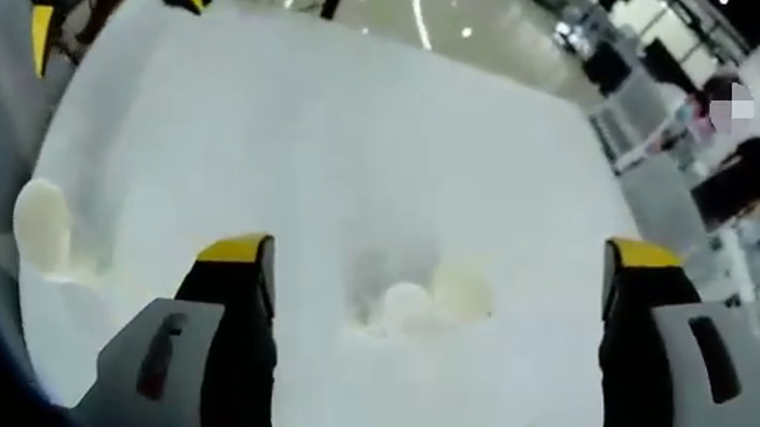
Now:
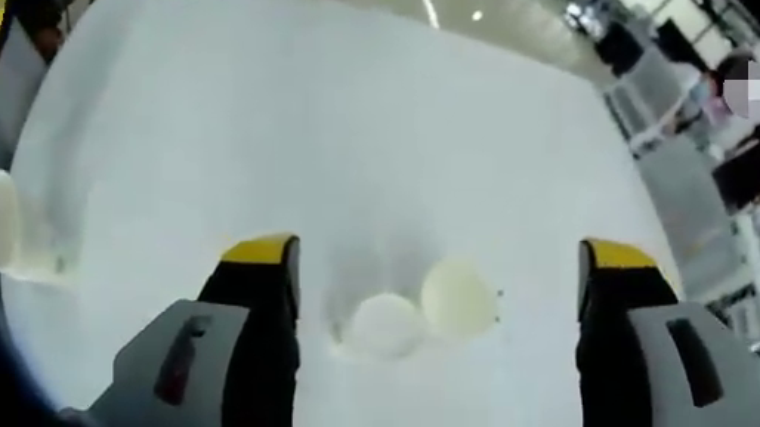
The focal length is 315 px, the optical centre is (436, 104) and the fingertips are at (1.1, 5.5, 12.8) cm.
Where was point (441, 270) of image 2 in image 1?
[442, 272]
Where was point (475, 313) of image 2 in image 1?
[475, 306]
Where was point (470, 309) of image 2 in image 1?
[471, 302]
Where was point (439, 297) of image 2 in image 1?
[444, 291]
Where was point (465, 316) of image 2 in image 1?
[466, 308]
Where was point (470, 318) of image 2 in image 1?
[471, 309]
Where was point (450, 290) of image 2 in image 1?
[453, 288]
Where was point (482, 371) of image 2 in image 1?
[481, 362]
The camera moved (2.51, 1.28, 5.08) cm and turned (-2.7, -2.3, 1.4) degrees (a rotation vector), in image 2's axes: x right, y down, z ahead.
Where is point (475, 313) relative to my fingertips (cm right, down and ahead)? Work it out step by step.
Match in image 1: (475, 306)
Lens distortion: too large to triangulate
Depth: about 21.1 cm
Right of the camera: about 3.1 cm
Down from the camera: about 16.8 cm
From the fingertips = (right, down, depth) - fingertips = (3.1, 16.8, 21.1) - (1.1, 5.5, 12.8) = (2.0, 11.3, 8.3) cm
Between the fingers? no
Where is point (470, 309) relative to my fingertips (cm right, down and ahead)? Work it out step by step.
Match in image 1: (471, 302)
Lens distortion: too large to triangulate
Depth: about 21.2 cm
Right of the camera: about 2.7 cm
Down from the camera: about 16.4 cm
From the fingertips = (right, down, depth) - fingertips = (2.7, 16.4, 21.2) - (1.1, 5.5, 12.8) = (1.6, 10.9, 8.4) cm
Between the fingers? no
